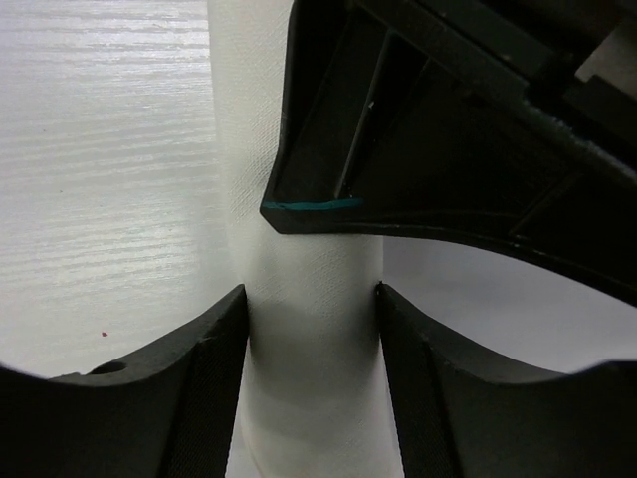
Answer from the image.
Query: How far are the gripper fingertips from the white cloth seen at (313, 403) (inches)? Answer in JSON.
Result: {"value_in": 1.6}
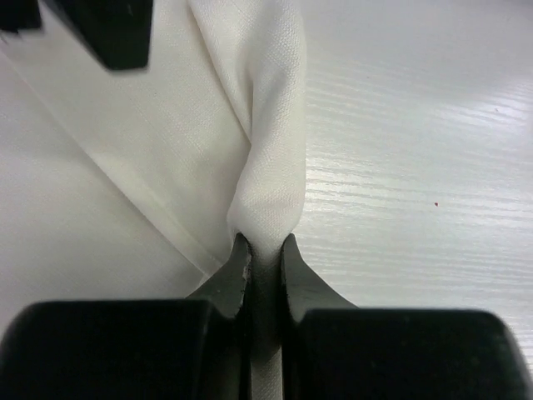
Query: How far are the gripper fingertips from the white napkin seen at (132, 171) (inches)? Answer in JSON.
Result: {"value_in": 2.7}
